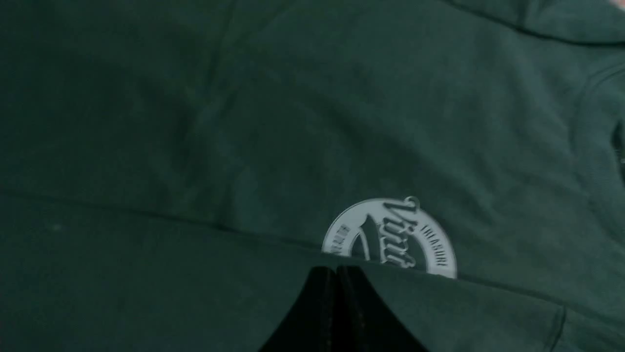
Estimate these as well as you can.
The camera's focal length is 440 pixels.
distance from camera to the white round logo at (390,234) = 277 mm
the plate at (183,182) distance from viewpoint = can't see any plate
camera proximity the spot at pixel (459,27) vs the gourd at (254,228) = can't see any gourd
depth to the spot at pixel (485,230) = 282 mm
